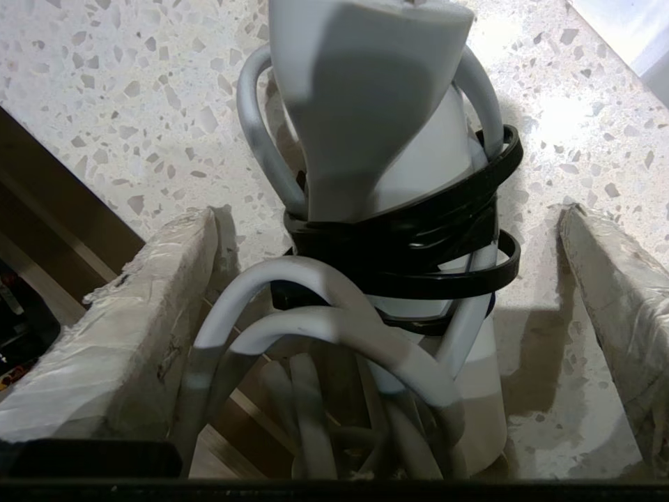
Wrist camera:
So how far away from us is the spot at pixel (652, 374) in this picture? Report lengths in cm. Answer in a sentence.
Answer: The camera's distance to the spot at pixel (652, 374) comes out to 8 centimetres.
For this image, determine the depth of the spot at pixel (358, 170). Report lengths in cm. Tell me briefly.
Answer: The spot at pixel (358, 170) sits 9 centimetres from the camera.
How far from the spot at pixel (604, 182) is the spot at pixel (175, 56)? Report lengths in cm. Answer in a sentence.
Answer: Between the spot at pixel (175, 56) and the spot at pixel (604, 182), the distance is 13 centimetres.
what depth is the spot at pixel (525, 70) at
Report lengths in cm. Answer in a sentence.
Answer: The distance from the camera to the spot at pixel (525, 70) is 12 centimetres.
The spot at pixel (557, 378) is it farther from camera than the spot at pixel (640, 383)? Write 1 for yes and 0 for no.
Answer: 1
